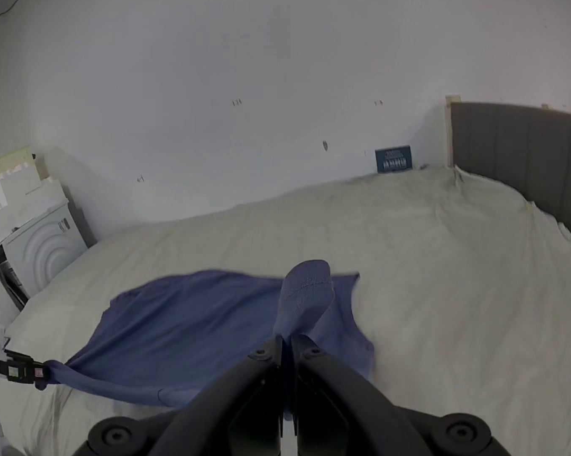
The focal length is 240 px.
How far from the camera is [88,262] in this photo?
35.98 inches

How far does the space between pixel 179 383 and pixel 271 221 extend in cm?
59.5

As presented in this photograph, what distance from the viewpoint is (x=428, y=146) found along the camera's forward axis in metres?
0.974

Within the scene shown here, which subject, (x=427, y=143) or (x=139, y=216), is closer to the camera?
(x=427, y=143)

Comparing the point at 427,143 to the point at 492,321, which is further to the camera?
the point at 427,143

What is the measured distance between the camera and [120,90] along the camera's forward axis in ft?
3.074

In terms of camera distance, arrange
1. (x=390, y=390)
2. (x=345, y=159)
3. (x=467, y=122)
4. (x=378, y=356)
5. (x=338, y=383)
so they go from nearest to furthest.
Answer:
(x=338, y=383) < (x=390, y=390) < (x=378, y=356) < (x=467, y=122) < (x=345, y=159)

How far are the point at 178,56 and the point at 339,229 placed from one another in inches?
41.92

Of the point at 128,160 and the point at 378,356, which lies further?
the point at 128,160

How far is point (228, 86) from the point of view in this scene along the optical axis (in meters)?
0.935

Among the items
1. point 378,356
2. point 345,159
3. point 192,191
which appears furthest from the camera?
point 192,191

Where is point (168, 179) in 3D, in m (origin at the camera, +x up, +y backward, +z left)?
(0.255, -1.146, 0.609)

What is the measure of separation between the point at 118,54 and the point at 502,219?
173.9 cm

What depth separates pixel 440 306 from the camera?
0.327m

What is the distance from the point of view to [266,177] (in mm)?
1110

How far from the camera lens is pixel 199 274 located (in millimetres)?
572

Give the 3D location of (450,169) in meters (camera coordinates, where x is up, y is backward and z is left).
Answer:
(0.250, -0.831, -0.689)

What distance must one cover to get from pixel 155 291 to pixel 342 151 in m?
0.919

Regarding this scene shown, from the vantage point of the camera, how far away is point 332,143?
3.344ft

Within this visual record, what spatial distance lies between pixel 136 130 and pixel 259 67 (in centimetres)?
70.0

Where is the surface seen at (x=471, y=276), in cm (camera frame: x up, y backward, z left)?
(-8.8, -35.0, -34.5)

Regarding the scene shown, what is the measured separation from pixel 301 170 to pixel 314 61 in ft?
1.638

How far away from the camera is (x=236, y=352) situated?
338mm
